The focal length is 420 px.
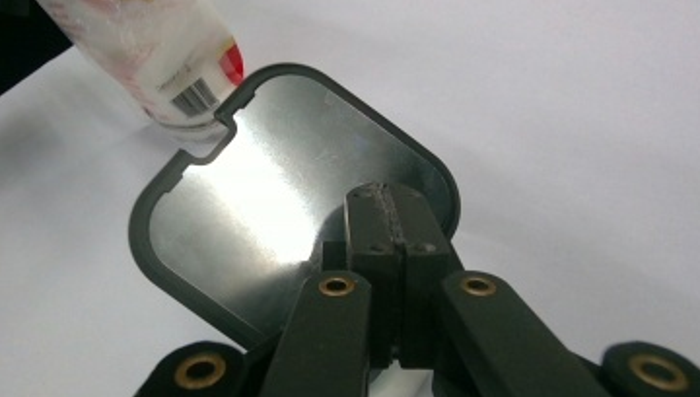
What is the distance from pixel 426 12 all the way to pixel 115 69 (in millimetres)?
227

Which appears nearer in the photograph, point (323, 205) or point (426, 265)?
point (426, 265)

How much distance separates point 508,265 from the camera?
0.203 m

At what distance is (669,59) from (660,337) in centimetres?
16.6

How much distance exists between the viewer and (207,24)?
0.245 meters

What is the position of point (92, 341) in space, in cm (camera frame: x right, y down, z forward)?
(-15.2, 8.4, 24.7)

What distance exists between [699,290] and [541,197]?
7.4 cm

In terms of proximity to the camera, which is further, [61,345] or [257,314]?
[61,345]

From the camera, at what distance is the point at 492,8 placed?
1.023 ft

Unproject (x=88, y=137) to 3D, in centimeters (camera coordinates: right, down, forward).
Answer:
(-22.6, -5.3, 36.2)

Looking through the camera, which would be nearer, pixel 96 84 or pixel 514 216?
pixel 514 216

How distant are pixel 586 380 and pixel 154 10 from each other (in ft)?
0.837

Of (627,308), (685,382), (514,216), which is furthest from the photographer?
(514,216)

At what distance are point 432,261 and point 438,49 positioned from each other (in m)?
0.256

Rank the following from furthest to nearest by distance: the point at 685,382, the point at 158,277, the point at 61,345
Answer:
the point at 61,345
the point at 158,277
the point at 685,382

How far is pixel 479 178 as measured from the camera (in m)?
0.234

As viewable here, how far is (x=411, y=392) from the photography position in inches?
7.08

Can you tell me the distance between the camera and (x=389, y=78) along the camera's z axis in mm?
299

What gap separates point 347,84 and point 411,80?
0.047 metres

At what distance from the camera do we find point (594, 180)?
8.46 inches

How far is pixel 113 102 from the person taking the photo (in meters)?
0.381

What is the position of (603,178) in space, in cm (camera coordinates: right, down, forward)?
(12.8, -1.0, 21.4)

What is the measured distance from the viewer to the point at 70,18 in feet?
0.795
